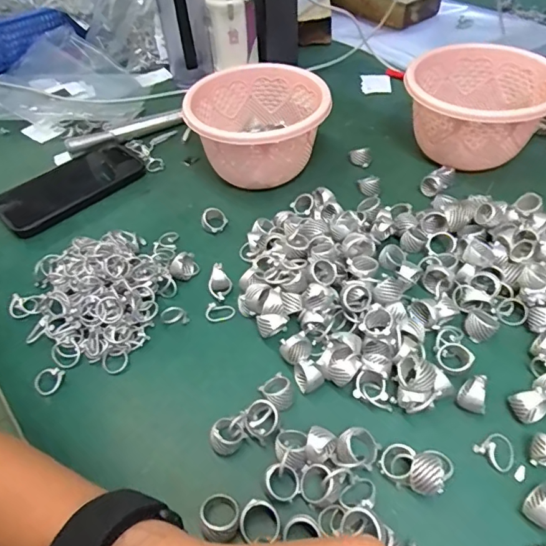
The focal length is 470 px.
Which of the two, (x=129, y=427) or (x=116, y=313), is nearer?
(x=129, y=427)

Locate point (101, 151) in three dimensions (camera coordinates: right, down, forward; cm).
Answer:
(-20.9, -14.9, 56.2)

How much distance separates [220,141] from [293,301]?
18.3cm

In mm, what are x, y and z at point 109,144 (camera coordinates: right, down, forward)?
(-203, -160, 572)

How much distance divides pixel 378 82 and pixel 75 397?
22.11 inches

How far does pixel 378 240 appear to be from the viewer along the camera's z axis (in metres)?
0.439

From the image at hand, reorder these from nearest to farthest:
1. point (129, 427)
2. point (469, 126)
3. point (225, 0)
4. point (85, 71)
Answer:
point (129, 427) < point (469, 126) < point (225, 0) < point (85, 71)

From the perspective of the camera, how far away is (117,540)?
0.168 m

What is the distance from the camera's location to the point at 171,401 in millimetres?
352

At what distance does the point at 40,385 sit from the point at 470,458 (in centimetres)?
31.3

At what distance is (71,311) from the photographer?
1.253ft

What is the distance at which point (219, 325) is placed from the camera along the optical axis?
0.398 m

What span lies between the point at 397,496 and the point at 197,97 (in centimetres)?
41.6

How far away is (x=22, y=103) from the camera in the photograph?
2.164 ft

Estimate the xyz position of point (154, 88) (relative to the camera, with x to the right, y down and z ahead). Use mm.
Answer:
(-180, -281, 702)

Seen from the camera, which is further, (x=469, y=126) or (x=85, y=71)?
(x=85, y=71)

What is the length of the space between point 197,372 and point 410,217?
245mm

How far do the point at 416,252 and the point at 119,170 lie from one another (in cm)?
33.9

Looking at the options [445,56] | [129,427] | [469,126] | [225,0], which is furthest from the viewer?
[225,0]

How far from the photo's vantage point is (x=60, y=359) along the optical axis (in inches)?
14.73

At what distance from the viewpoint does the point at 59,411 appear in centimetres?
35.4

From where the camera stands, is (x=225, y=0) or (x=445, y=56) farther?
(x=225, y=0)

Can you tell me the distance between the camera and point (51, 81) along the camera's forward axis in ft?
2.296
